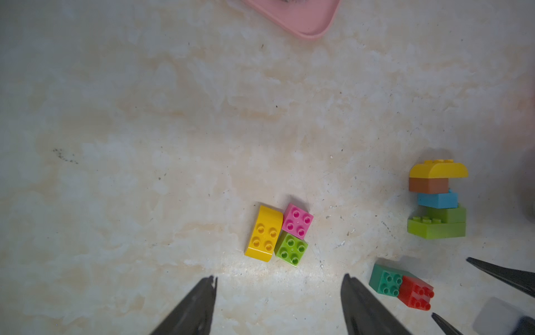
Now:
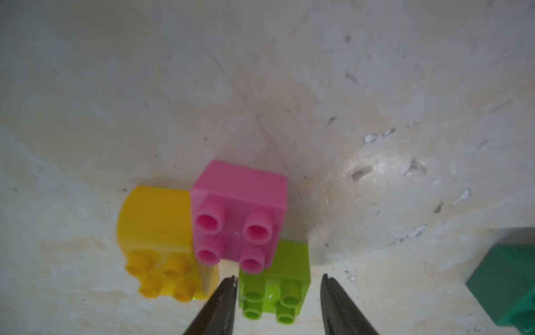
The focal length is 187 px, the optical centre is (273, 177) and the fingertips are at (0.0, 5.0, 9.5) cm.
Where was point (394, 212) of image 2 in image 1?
[336, 233]
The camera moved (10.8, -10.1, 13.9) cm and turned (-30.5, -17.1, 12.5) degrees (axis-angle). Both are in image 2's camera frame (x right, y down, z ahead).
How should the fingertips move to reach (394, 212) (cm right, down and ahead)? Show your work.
Same point in image 1: (336, 233)
Lens distortion: small, but non-square pixels can throw off triangulation
Depth ≈ 7.8 cm
Right of the camera ≈ 5.0 cm
Down from the camera ≈ 1.3 cm
From the fingertips = (right, down, depth) - fingertips = (5.0, 1.3, 7.8) - (0.0, 5.0, 9.5) = (5.0, -3.7, -1.7) cm
If I closed now, would that point be between the fingertips? no
